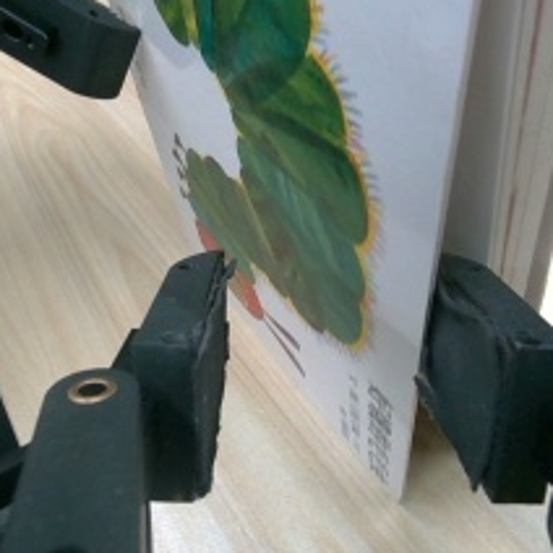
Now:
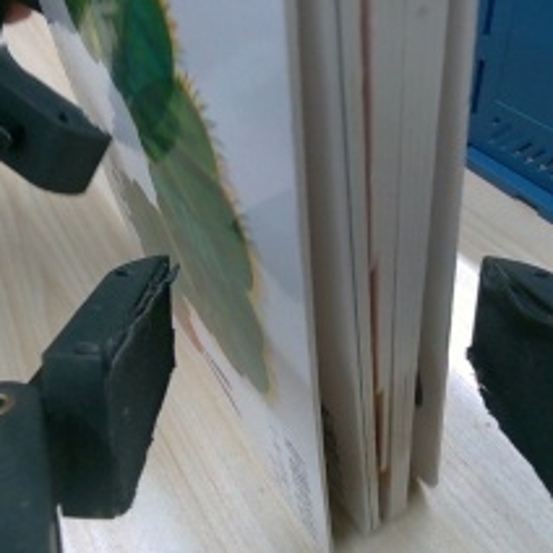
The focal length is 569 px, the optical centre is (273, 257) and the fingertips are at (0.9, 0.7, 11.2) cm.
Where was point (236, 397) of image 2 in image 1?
[302, 357]
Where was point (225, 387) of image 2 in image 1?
[290, 349]
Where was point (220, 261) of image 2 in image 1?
[323, 222]
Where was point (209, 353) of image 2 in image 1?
[275, 318]
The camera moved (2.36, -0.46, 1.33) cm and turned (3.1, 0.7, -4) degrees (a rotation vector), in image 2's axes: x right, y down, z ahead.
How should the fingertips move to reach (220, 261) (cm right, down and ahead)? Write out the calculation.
Same point in image 1: (323, 222)
Lens distortion: small
With the camera's turn undone = (323, 222) rotated by (-3.1, -0.7, 4) degrees = (317, 256)
Shift in x = 317 − 220 = 97 px
Pixels from centre = 317 − 273 = 44 px
Depth = (focal length × move right − pixels from centre × move ahead) / shift = (569 × 2.36 − 44 × 1.33) / 97 = (1342.84 − 58.52) / 97 = 1284.32 / 97 = 13.2 cm
Right of the camera = (x − centre x) × depth / focal length = (220 − 273) × 13.2 / 569 = -1.2 cm
Down from the camera = (y − centre y) × depth / focal length = (261 − 257) × 13.2 / 569 = 0.1 cm
Offset = (right, down, depth) − fingertips = (-1.2, 0.1, 13.2) − (0.9, 0.7, 11.2) = (-2.1, -0.6, 2.0) cm
If I closed now, would that point be between the fingertips? no
